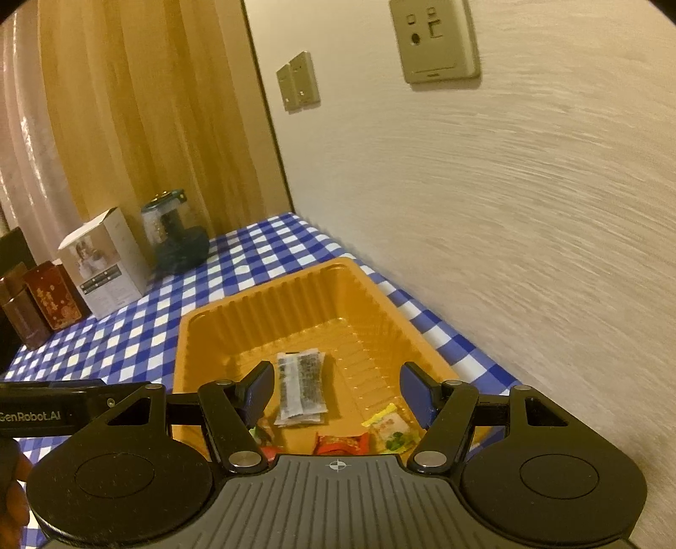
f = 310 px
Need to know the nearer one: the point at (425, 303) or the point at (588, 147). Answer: the point at (588, 147)
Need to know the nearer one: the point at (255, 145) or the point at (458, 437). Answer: the point at (458, 437)
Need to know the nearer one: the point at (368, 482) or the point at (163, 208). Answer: the point at (368, 482)
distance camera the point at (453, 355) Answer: 11.6 in
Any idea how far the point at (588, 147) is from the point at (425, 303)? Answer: 10.4 in
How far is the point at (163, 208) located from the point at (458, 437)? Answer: 24.6 in
